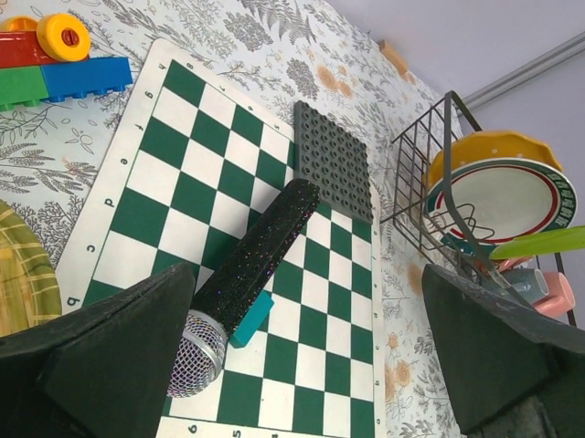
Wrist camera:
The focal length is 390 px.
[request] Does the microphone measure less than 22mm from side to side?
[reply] No
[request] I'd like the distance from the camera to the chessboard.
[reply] 344mm
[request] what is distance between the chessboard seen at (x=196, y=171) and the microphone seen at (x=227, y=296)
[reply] 126mm
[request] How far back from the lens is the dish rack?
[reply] 649mm
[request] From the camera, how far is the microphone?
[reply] 275mm
